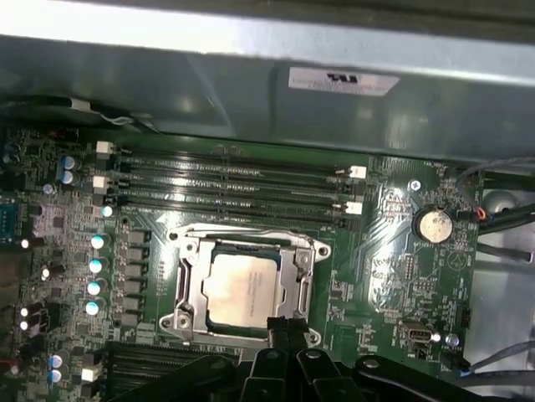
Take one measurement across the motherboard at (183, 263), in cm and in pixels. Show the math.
Physical size ≈ 28.8 cm
Edge pixels: (6, 263), (473, 263)
Size in the image = 473 − 6 = 467 px
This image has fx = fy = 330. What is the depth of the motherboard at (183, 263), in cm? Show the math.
Distance from the camera = focal length × physical size / size in the image = 330 × 28.8 / 467 = 20.4 cm
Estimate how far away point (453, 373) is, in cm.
20.7
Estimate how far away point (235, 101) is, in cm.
13.1
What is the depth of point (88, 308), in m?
0.20
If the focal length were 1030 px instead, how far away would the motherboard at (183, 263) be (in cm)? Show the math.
Distance from the camera = focal length × physical size / size in the image = 1030 × 28.8 / 467 = 63.5 cm
